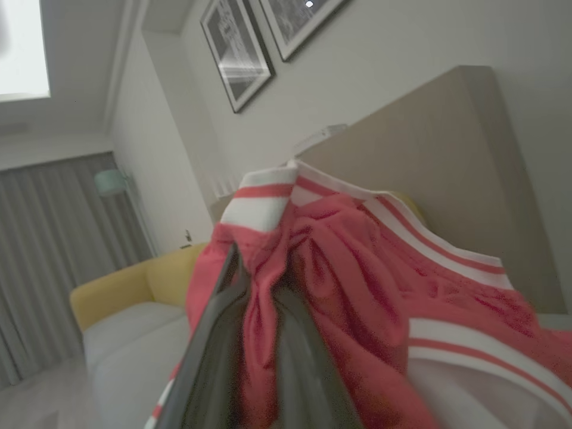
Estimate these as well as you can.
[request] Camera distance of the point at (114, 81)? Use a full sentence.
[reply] From the viewpoint of this photo, the point at (114, 81) is 247 cm away.
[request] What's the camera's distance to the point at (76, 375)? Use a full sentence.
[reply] From the viewpoint of this photo, the point at (76, 375) is 208 cm away.
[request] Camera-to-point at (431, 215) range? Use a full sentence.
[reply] The point at (431, 215) has a depth from the camera of 85 cm.
